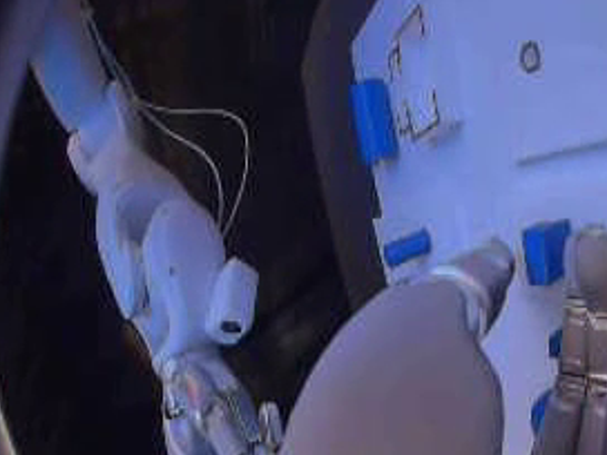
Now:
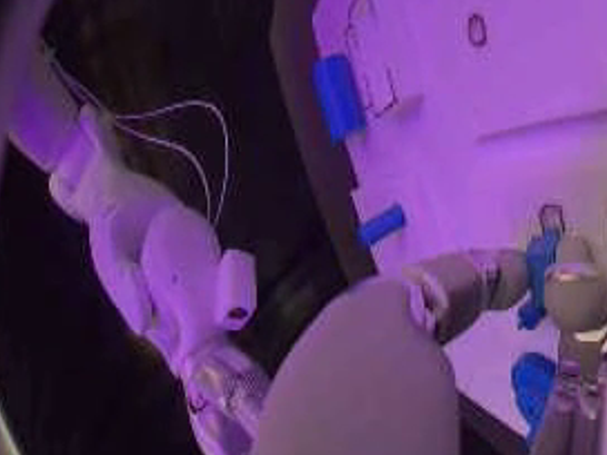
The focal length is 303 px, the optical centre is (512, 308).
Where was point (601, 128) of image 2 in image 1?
out of view
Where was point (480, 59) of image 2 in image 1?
[532, 84]
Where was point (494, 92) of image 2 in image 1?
[543, 115]
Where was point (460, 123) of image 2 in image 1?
[503, 147]
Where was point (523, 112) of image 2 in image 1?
[572, 134]
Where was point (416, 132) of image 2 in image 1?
[453, 157]
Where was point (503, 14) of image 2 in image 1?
[557, 43]
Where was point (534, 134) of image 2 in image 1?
[580, 157]
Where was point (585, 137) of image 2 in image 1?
out of view
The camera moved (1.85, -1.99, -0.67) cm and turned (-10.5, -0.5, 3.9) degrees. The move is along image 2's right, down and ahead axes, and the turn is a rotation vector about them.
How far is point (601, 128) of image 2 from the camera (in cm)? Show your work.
Same point in image 1: out of view, so can't triangulate
Estimated depth ≈ 10.7 cm
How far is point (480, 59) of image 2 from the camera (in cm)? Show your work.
Same point in image 1: (532, 84)
Lens distortion: too large to triangulate
Estimated depth ≈ 12.3 cm
